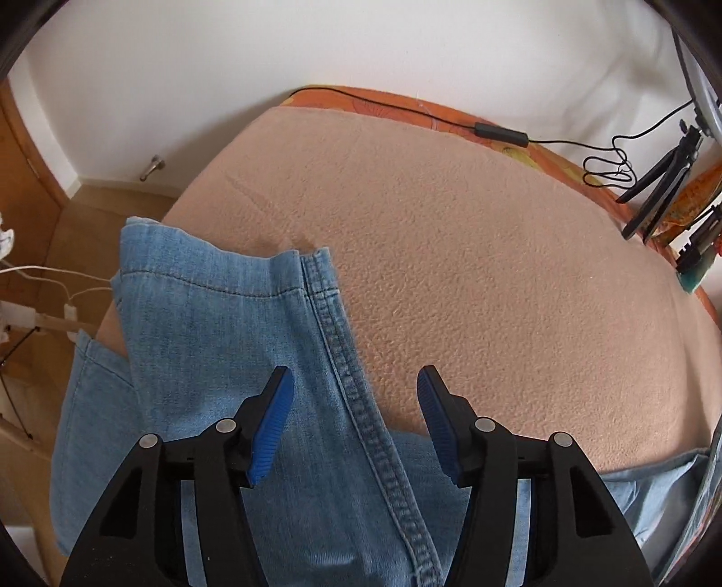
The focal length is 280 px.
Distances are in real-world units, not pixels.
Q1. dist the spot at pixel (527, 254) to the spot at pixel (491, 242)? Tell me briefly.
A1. Roughly 3.7cm.

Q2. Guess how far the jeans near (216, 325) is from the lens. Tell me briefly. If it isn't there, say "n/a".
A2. It's about 15.0cm away.

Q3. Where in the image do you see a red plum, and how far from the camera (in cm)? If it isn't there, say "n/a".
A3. n/a

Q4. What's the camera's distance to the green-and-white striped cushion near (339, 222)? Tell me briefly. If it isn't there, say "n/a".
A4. n/a

